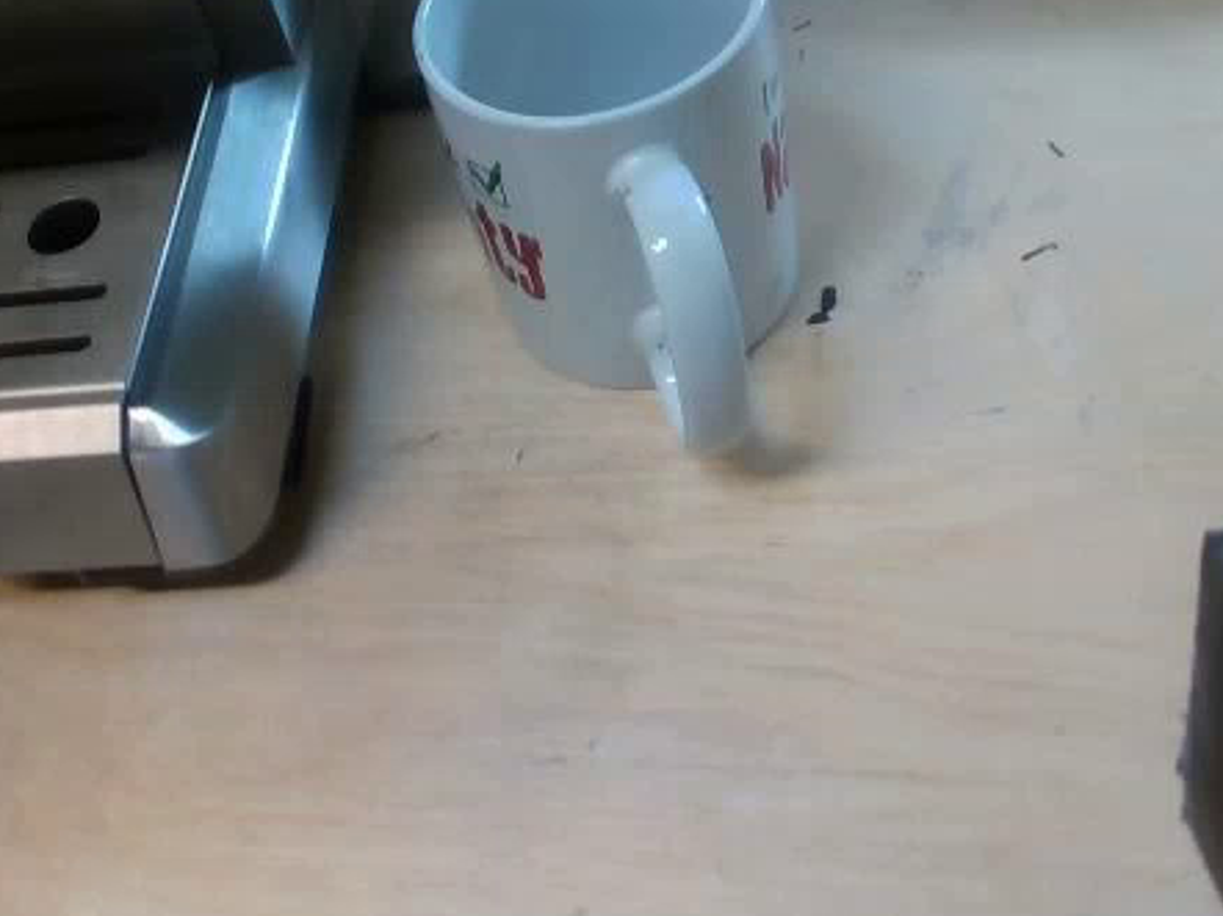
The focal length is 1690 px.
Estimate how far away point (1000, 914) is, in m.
0.327
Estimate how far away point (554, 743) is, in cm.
36.8
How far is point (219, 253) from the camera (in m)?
0.412
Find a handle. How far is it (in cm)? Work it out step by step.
Pixel: (687, 336)
Edge pixels: (657, 148), (708, 448)
Size in pixels = √((708 − 657)² + (448 − 148)²) = 304 px
Real size ≈ 6.7 cm
Distance from the camera = focal length × real size ÷ size in pixels = 1690 × 6.7 ÷ 304 = 37.2 cm
